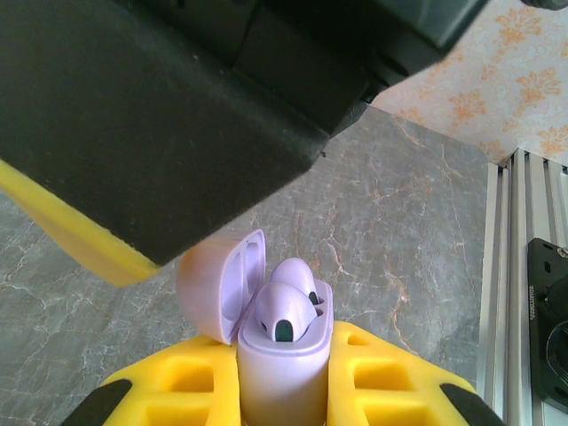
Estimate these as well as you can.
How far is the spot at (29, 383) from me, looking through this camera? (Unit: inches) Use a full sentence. Along the camera's viewing axis, the spot at (29, 383) is 9.3 in out.
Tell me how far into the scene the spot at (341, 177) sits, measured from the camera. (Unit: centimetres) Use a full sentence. Measured from the camera, the spot at (341, 177) is 44.2 cm away.
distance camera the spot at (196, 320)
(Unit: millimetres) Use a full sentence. Relative to the camera, the spot at (196, 320) sits at a depth of 72 mm.
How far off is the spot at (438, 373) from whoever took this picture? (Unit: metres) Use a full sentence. Along the camera's viewing axis, the spot at (438, 373) is 0.064 m out.
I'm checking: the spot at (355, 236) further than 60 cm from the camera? nope
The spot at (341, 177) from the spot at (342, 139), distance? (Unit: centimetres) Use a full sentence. The distance of the spot at (341, 177) from the spot at (342, 139) is about 8.2 cm.
